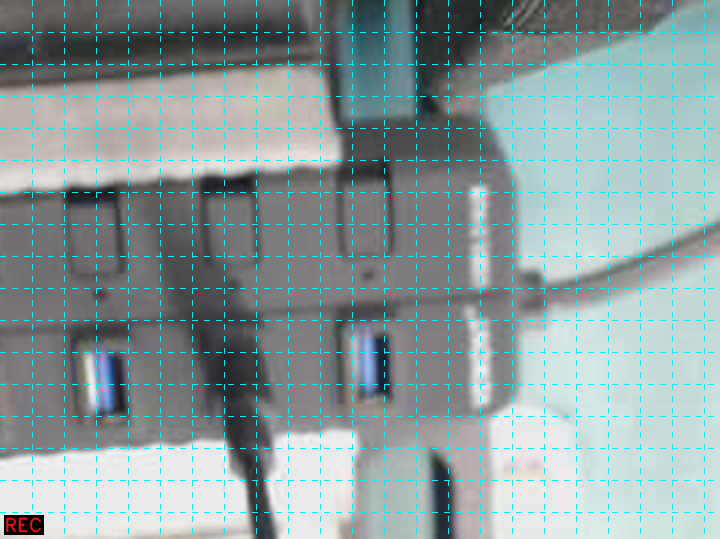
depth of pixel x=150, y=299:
27.1 cm
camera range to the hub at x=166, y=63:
25.8 cm
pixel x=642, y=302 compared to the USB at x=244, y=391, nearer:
the USB at x=244, y=391
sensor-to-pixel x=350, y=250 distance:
27.0 cm
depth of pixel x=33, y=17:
26.0 cm
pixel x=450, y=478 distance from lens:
34.7 cm
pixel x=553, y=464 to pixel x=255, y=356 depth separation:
8.5 cm
